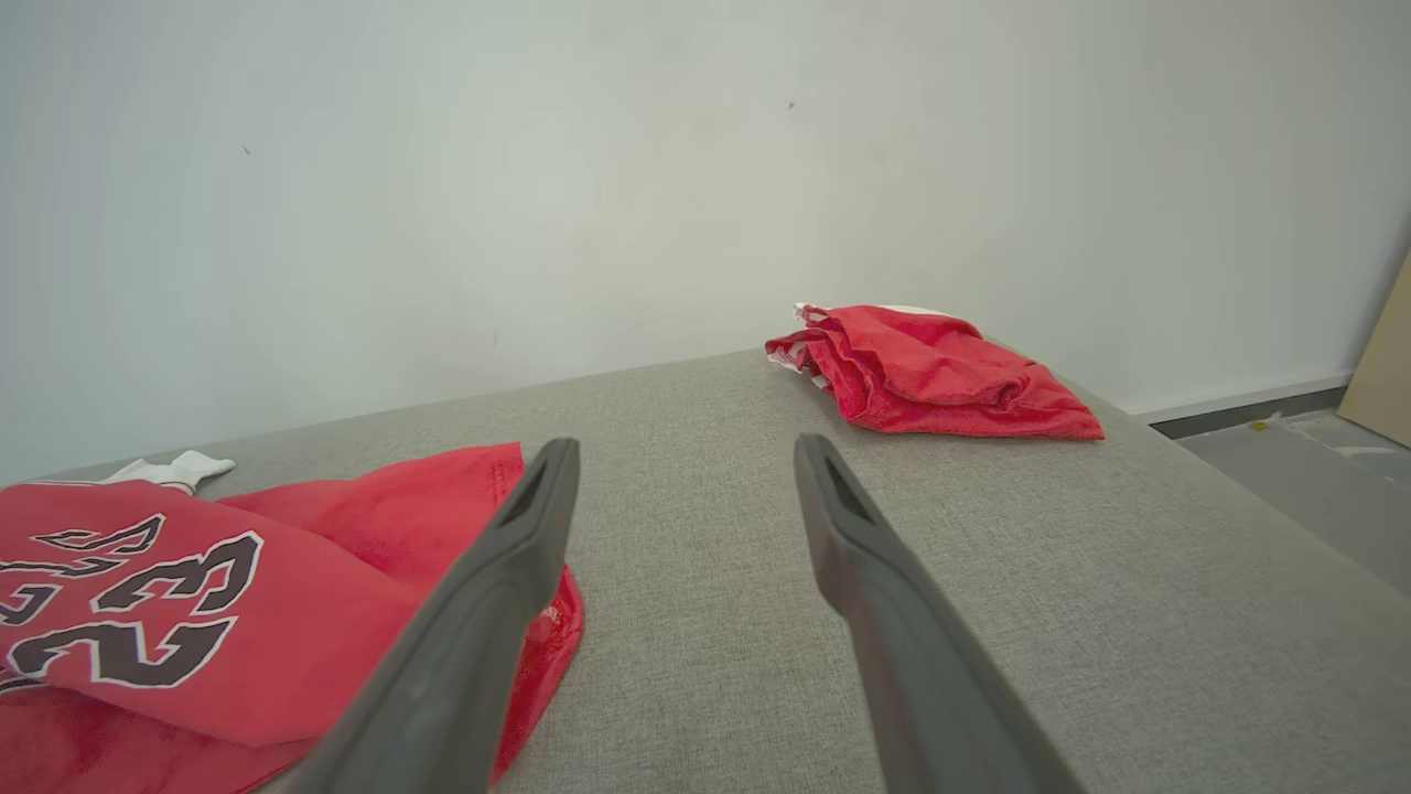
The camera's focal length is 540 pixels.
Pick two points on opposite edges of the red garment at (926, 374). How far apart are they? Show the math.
Real span ≈ 20.3 cm
Endpoints: (767, 353), (1074, 395)
Span in pixels = √((1074 - 767)² + (395 - 353)²) = 310 px
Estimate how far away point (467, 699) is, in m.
0.064
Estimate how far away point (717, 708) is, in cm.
19.8
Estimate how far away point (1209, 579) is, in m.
0.225
